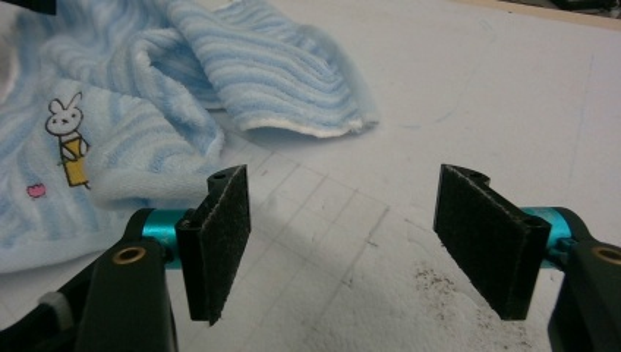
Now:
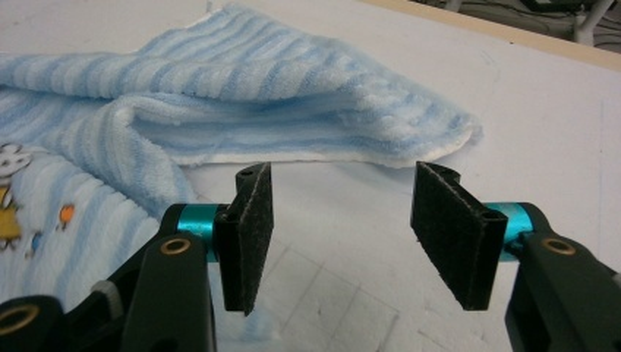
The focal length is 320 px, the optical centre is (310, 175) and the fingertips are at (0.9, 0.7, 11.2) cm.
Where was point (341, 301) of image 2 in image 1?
[342, 199]
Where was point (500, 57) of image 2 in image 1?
[497, 24]
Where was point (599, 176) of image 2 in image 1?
[581, 112]
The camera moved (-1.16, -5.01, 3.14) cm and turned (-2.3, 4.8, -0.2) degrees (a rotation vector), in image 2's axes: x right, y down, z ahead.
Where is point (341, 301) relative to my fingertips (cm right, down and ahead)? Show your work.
Match in image 1: (342, 199)
Lens distortion: small
Corrected for the turn = (342, 199) rotated by (2.3, -4.8, 0.2) degrees = (315, 186)
Shift in y = 186 - 301 = -115 px
Pixels from centre = 186 - 175 = 11 px
Depth = (focal length · move down - pixels from centre · move ahead) / shift = (320 · (-5.01) - 11 · 3.14) / (-115) = (-1603.2 - 34.54) / (-115) = -1637.74 / (-115) = 14.2 cm
Right of the camera = (x - centre x) · depth / focal length = (341 - 310) · 14.2 / 320 = 1.4 cm
Down from the camera = (y - centre y) · depth / focal length = (301 - 175) · 14.2 / 320 = 5.6 cm
Offset = (right, down, depth) - fingertips = (1.4, 5.6, 14.2) - (0.9, 0.7, 11.2) = (0.5, 4.9, 3.0) cm
Between the fingers? no
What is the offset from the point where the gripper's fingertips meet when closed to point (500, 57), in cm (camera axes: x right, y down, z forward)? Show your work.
Match in image 1: (497, 24)
Lens distortion: small
Corrected for the turn = (497, 24) rotated by (2.3, -4.8, 0.2) degrees = (466, 16)
Shift in y = 16 - 57 = -41 px
Pixels from centre = 16 - 175 = -159 px
Depth = (focal length · move down - pixels from centre · move ahead) / shift = (320 · (-5.01) - (-159) · 3.14) / (-41) = (-1603.2 - (-499.26)) / (-41) = -1103.94 / (-41) = 26.9 cm
Right of the camera ≈ 16.2 cm
Down from the camera ≈ -10.0 cm
Offset = (right, down, depth) - fingertips = (16.2, -10.0, 26.9) - (0.9, 0.7, 11.2) = (15.3, -10.7, 15.7) cm
Between the fingers? no
